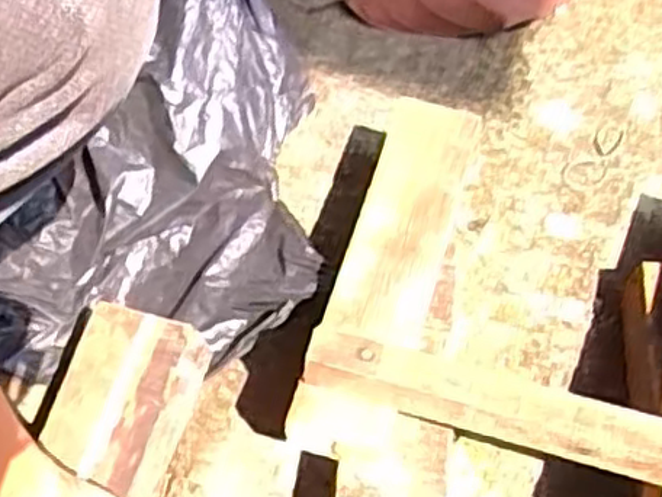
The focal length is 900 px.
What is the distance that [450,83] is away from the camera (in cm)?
64.7

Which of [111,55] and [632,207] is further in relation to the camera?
[632,207]

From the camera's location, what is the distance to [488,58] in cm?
65.3

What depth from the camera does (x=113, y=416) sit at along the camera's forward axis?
1.551ft

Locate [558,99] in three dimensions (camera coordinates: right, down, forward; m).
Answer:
(0.154, -0.099, 0.636)

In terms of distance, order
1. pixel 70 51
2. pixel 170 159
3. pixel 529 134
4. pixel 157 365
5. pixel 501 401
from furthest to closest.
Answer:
pixel 529 134
pixel 170 159
pixel 157 365
pixel 501 401
pixel 70 51

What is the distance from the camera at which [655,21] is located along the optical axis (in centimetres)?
67.5

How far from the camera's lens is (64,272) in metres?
0.593

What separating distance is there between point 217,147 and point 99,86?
27.9 centimetres

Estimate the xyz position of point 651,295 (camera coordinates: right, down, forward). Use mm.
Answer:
(187, 29, 537)

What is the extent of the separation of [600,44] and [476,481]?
0.325m

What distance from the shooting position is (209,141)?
56.5 cm

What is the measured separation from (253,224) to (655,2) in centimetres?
34.0

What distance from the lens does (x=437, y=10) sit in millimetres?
650

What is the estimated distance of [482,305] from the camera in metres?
0.576

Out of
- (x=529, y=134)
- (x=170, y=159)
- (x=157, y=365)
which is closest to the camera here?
(x=157, y=365)

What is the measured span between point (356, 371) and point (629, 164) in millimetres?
281

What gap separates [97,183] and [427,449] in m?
0.269

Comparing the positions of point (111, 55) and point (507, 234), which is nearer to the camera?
point (111, 55)

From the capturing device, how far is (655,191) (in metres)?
0.612

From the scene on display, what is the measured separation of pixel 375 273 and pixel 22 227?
0.248 metres

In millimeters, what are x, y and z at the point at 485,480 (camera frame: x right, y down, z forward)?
(92, 138, 531)

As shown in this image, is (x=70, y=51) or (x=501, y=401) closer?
(x=70, y=51)
